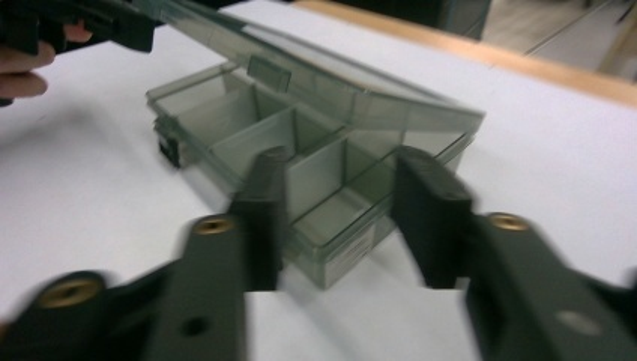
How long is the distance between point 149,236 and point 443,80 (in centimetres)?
29.4

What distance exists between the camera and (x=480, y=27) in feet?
6.022

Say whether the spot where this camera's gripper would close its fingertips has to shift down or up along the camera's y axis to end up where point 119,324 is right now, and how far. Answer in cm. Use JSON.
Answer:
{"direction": "down", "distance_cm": 1.8}

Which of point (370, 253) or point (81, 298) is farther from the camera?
point (370, 253)

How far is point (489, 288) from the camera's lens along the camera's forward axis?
63 millimetres

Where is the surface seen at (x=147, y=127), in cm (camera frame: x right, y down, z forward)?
(-15.0, -4.8, 28.7)

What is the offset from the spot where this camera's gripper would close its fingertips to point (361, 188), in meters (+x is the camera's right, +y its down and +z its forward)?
(0.019, -0.004, 0.095)

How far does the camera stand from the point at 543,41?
6.784 feet

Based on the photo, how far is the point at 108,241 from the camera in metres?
0.197

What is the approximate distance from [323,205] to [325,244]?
7.0cm

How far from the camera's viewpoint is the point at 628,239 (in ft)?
0.596

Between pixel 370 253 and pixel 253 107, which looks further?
pixel 253 107

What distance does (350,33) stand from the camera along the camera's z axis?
0.426 meters

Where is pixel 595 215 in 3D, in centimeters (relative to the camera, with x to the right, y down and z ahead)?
(16.8, 2.1, 19.5)

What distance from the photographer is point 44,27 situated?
0.222 meters

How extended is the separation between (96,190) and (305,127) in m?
0.156

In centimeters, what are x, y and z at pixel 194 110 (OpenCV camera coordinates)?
(-8.5, -4.9, 22.4)

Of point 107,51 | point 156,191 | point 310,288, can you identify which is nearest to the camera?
point 310,288

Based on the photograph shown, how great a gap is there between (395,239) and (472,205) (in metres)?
0.123

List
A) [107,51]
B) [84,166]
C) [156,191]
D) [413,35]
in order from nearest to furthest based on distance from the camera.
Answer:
[156,191]
[84,166]
[107,51]
[413,35]

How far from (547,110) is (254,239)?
0.302m

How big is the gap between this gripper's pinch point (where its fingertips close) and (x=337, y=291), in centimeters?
7.4

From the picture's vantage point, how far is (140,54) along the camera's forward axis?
0.408 meters

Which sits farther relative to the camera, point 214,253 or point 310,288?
point 310,288

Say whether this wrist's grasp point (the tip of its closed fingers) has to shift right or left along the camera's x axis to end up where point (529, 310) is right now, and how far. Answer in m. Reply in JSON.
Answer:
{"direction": "right", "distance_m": 0.023}

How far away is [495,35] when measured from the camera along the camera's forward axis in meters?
2.177

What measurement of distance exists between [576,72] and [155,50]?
0.505 meters
